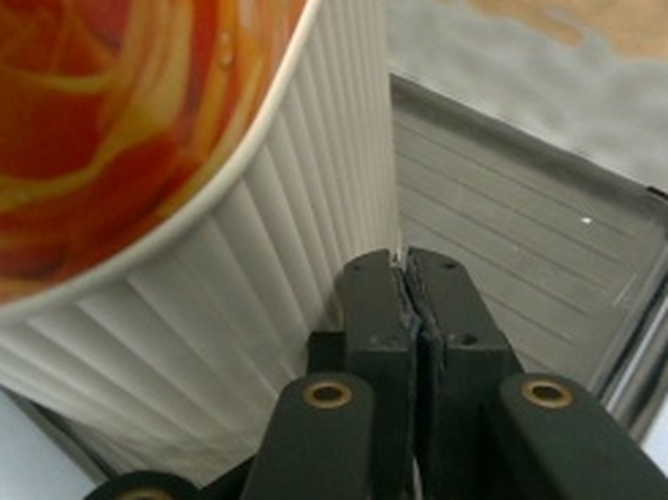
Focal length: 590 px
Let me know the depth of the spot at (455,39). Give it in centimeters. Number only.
18.9
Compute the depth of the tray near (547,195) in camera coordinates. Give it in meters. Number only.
0.185
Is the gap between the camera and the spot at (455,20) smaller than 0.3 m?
Yep
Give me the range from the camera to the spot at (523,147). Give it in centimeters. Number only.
19.5
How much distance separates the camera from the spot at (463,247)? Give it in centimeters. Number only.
18.0
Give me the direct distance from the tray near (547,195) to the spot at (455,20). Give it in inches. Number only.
2.4
